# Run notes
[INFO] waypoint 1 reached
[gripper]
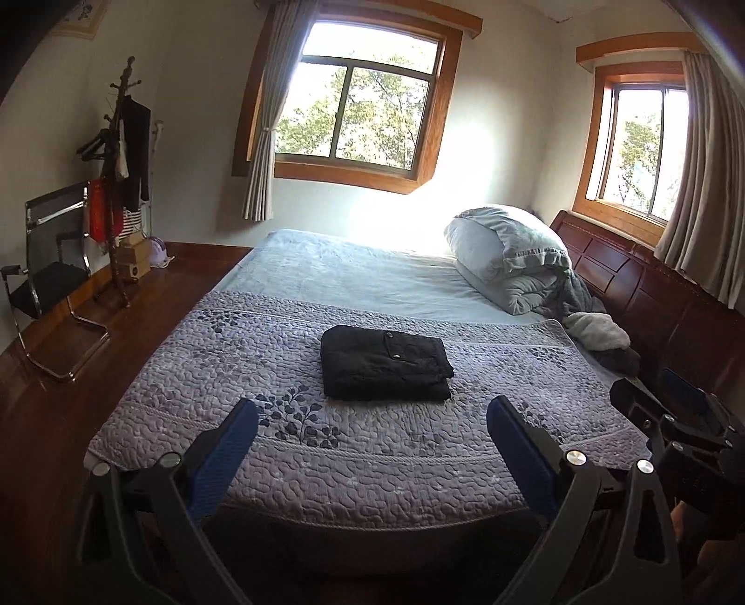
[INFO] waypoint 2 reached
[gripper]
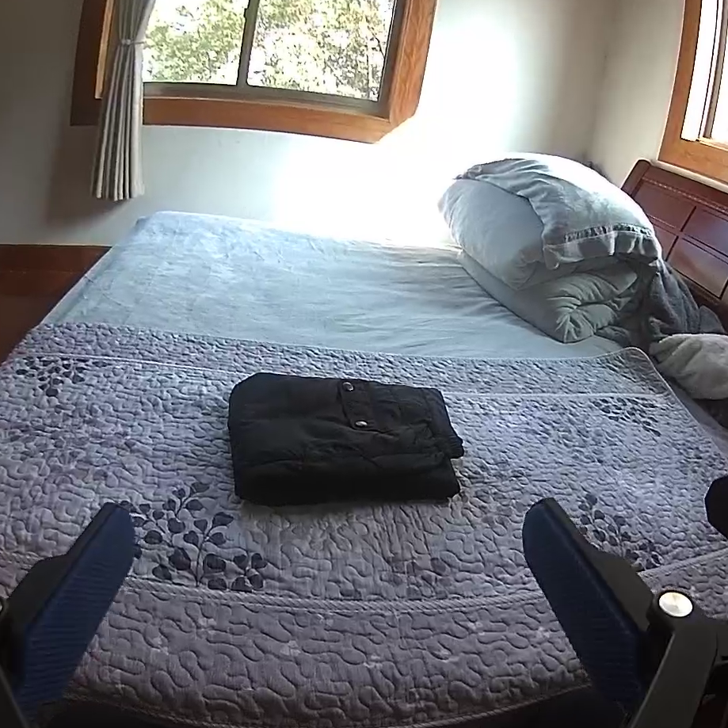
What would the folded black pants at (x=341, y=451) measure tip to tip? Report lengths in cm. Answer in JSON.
{"value_cm": 34.0}
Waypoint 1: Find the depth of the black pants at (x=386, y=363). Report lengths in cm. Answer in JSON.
{"value_cm": 69.2}
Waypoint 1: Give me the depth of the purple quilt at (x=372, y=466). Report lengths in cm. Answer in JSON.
{"value_cm": 49.7}
